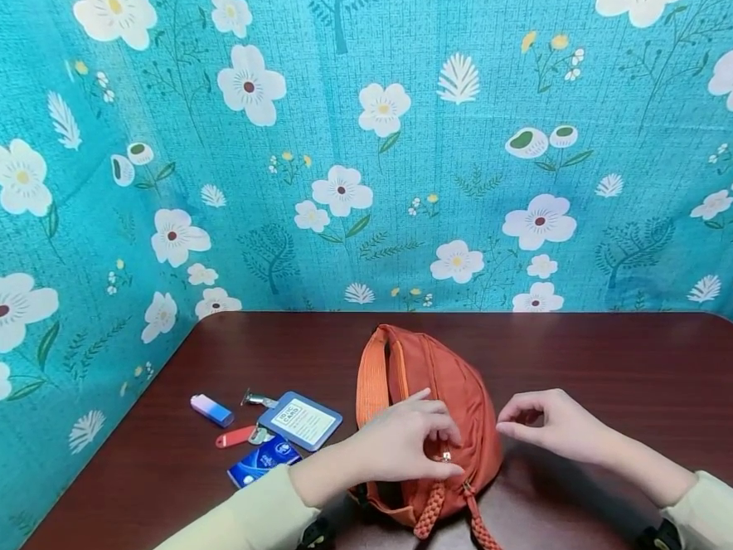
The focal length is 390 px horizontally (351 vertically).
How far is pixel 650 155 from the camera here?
1.721 feet

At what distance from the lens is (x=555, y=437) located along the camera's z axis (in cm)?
38.0

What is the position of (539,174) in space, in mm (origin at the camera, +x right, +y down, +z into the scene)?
(265, -170, 578)

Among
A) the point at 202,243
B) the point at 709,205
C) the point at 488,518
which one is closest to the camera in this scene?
the point at 488,518

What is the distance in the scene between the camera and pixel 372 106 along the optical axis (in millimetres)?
524

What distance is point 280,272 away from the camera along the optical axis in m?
0.740

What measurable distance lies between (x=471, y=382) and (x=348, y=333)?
346 millimetres

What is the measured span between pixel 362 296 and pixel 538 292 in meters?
0.333

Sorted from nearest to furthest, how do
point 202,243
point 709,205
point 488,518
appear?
point 488,518 < point 709,205 < point 202,243

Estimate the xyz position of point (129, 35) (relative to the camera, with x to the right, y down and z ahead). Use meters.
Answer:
(-0.302, -0.342, 0.535)

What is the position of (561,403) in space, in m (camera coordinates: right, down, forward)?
(0.204, 0.150, 0.394)

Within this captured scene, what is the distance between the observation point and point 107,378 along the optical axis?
1.802 ft

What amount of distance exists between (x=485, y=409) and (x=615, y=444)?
0.161 meters

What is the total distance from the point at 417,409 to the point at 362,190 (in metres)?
0.358

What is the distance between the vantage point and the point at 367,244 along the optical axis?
0.666 metres

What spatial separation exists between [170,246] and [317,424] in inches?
16.34

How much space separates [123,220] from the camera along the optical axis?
0.558 m

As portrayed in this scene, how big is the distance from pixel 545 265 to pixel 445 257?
18.3 centimetres

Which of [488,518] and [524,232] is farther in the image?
[524,232]

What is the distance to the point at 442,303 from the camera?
0.754 meters

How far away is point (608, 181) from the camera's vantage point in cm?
56.5

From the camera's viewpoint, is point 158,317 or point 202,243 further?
point 202,243

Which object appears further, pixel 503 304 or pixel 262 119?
pixel 503 304
